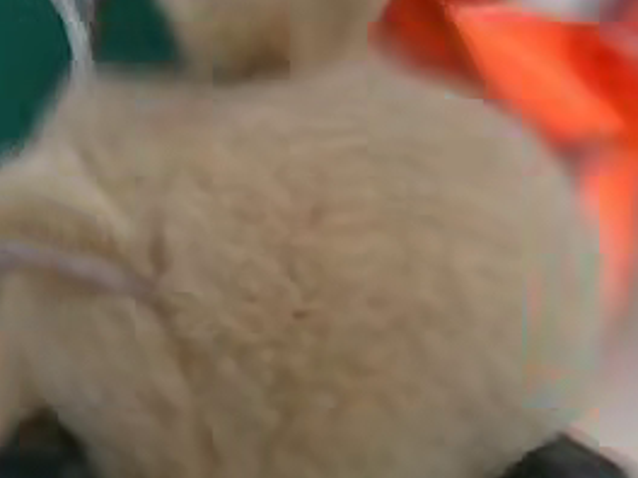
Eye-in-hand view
### Estimate how far from the lens the surface at [240, 85] is. Give it in centimetres. Answer in a sentence.
Its depth is about 10.0 centimetres.

### Range to the surface at [351, 418]? Give it in centimetres. Answer in a sentence.
The surface at [351, 418] sits about 7.7 centimetres away.

### What depth would a depth sensor at the camera report for the surface at [310, 312]? Give it in centimetres. Tell me briefly.
8.0 centimetres or so.

### Say the depth of the surface at [184, 389]. Give it in centimetres. Tell me briefly.
7.8 centimetres or so.

### How far from the surface at [310, 312] is the surface at [192, 286]? Give it in centimetres. Tell me briefly.
Looks like 1.0 centimetres.

### Find the real distance, not the image one, between the surface at [407, 170] and the surface at [351, 418]. Give it in centimetres. Answer in a sentence.
The distance is about 2.4 centimetres.

